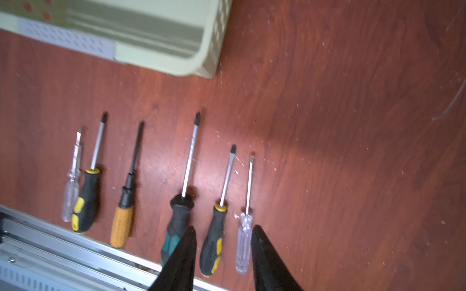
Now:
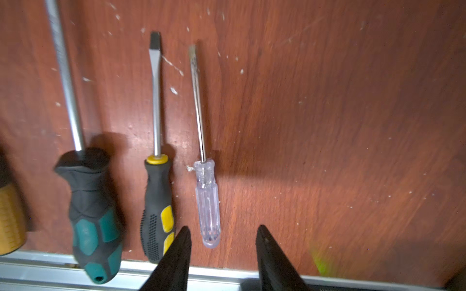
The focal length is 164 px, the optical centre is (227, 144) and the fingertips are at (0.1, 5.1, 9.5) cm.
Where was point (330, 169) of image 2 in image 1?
[325, 235]
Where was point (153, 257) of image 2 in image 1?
[205, 270]
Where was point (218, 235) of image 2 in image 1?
[247, 265]
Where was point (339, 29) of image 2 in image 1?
[329, 158]
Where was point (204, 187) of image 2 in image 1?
[245, 230]
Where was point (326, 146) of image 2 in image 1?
[322, 219]
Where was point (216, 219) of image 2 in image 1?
[247, 253]
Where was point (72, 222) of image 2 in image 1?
[169, 236]
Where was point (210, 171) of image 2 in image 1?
[249, 221]
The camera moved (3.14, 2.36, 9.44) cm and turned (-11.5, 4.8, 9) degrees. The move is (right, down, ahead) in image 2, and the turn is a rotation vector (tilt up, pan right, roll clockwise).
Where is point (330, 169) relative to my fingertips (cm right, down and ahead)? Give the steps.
Same point in image 1: (325, 235)
Lens distortion: small
Corrected for the turn = (325, 235) rotated by (11.5, -4.8, -9) degrees = (310, 180)
Disparity in x = 310 - 330 = -20 px
Pixels from centre = 310 - 227 = 83 px
Depth = (focal length · move right - pixels from centre · move ahead) / disparity = (164 · 3.14 - 83 · 9.44) / (-20) = (514.96 - 783.52) / (-20) = -268.56 / (-20) = 13.4 cm
Right of the camera = (x - centre x) · depth / focal length = (330 - 227) · 13.4 / 164 = 8.4 cm
Down from the camera = (y - centre y) · depth / focal length = (169 - 144) · 13.4 / 164 = 2.0 cm
From the fingertips = (right, down, depth) - fingertips = (8.4, 2.0, 13.4) - (0.1, 5.1, 9.5) = (8.3, -3.1, 3.9) cm
Between the fingers? no
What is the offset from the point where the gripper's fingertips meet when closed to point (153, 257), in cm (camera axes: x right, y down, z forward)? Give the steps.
Same point in image 1: (205, 270)
Lens distortion: small
Corrected for the turn = (205, 270) rotated by (11.5, -4.8, -9) degrees = (210, 228)
Disparity in x = 210 - 153 = 57 px
Pixels from centre = 210 - 227 = -17 px
Depth = (focal length · move right - pixels from centre · move ahead) / disparity = (164 · 3.14 - (-17) · 9.44) / 57 = (514.96 - (-160.48)) / 57 = 675.44 / 57 = 11.8 cm
Right of the camera ≈ -5.4 cm
Down from the camera ≈ 7.6 cm
From the fingertips = (right, down, depth) - fingertips = (-5.4, 7.6, 11.8) - (0.1, 5.1, 9.5) = (-5.5, 2.5, 2.3) cm
Between the fingers? no
